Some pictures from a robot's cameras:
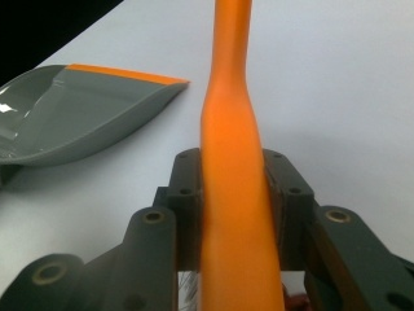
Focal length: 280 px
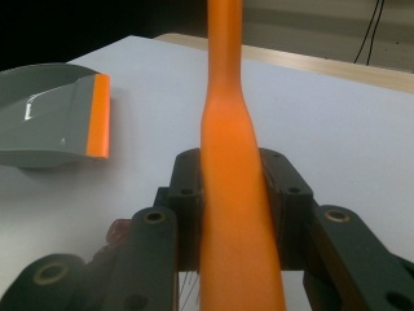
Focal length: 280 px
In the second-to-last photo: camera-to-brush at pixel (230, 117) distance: 0.087 m
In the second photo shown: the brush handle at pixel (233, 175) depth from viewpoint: 0.094 m
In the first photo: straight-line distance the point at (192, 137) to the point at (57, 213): 0.107 m
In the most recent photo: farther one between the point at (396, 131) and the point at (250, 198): the point at (396, 131)
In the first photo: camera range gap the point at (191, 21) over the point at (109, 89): 0.066 m
